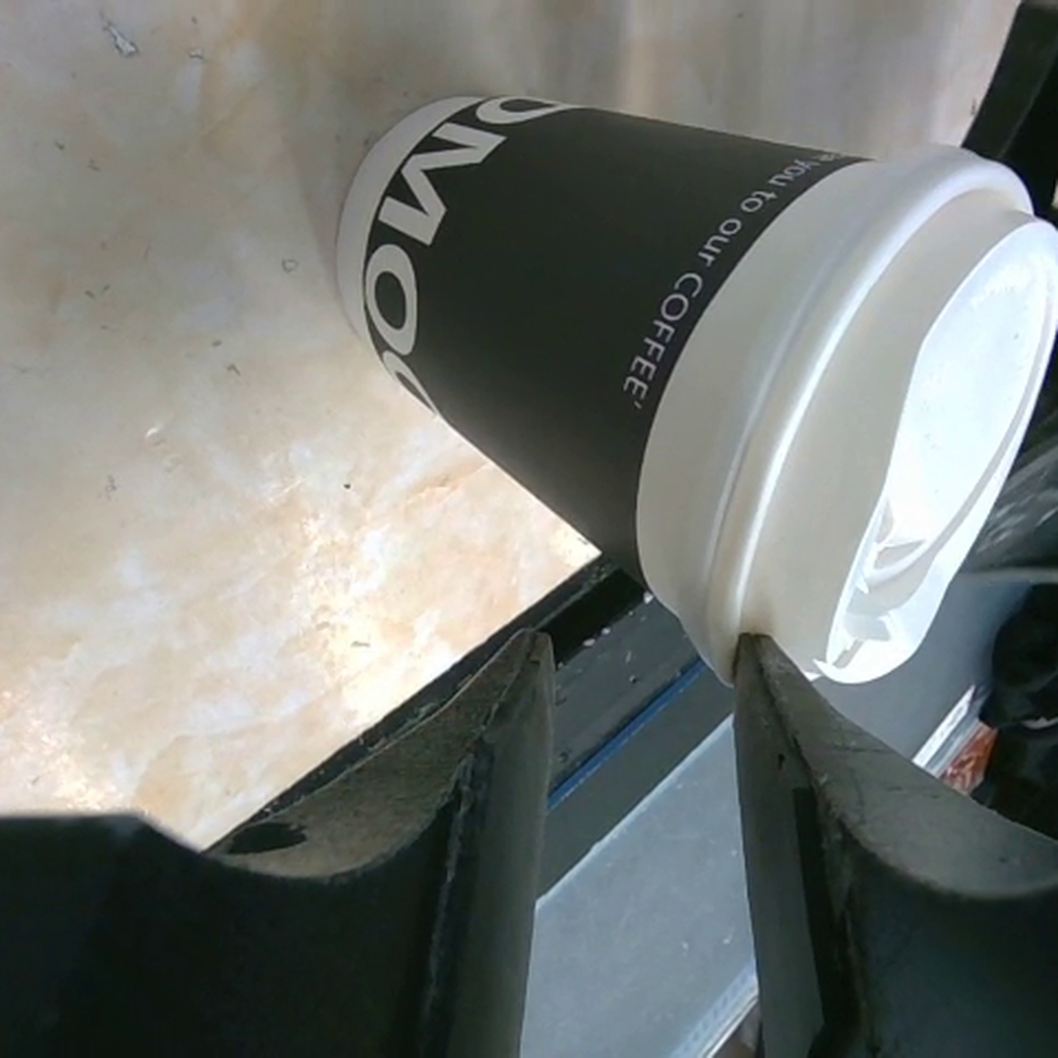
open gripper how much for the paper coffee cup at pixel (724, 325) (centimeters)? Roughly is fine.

8 cm

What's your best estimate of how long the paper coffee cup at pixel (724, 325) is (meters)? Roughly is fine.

0.12 m

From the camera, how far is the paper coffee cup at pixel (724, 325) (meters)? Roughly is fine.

0.13 m

